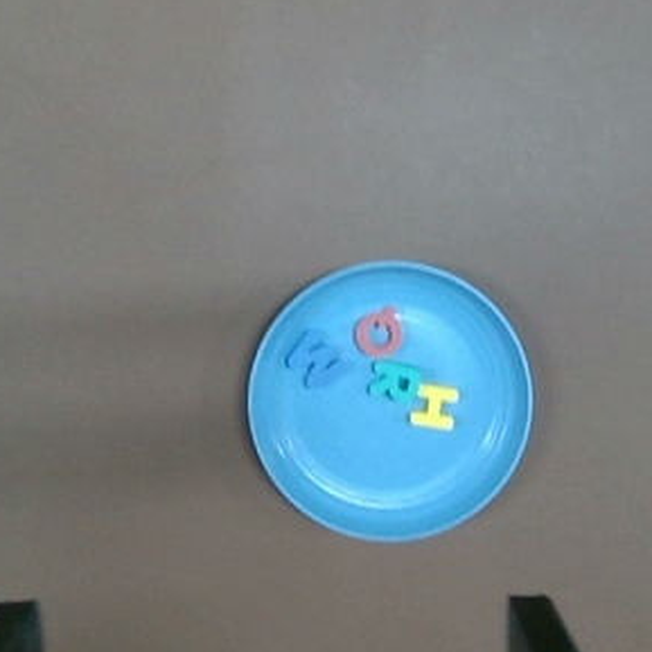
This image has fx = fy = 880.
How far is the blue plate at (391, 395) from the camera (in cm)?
61.2
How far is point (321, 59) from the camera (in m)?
0.601
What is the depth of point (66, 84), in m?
0.601
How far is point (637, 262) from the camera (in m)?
0.617
